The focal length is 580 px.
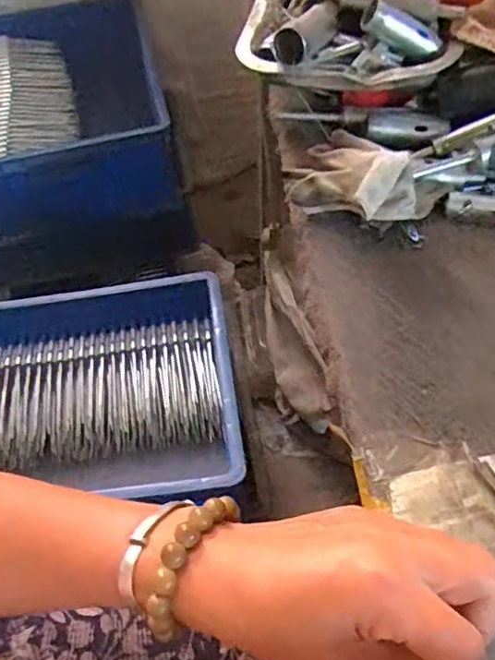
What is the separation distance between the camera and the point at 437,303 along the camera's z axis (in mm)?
410

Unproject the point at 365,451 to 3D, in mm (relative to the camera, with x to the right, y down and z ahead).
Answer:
(71, 73, 344)

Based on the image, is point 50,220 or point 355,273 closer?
point 355,273

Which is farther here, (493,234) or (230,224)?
(230,224)

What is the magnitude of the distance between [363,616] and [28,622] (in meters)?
0.331

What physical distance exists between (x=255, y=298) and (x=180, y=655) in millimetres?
750

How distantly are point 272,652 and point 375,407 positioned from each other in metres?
0.165

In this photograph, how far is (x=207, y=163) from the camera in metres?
1.383

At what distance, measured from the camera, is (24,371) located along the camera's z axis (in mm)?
686

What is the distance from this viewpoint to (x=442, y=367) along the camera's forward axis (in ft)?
1.246

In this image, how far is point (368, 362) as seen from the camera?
382 millimetres

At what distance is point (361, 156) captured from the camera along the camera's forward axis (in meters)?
0.449

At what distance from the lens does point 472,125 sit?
504 millimetres

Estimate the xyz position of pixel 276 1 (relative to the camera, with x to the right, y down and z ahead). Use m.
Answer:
(0.027, -0.304, 0.582)

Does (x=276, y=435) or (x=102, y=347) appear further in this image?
(x=276, y=435)

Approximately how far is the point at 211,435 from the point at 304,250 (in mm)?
325

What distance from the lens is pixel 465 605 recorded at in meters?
0.246

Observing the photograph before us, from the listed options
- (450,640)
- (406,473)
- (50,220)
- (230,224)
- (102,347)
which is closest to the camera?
(450,640)

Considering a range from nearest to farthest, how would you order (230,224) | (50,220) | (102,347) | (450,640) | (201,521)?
(450,640) < (201,521) < (102,347) < (50,220) < (230,224)

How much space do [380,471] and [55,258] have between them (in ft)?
2.680

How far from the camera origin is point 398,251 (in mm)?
446

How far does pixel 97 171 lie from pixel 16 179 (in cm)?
11.2

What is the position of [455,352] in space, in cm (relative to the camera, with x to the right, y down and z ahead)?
(13.7, 1.5, 38.5)
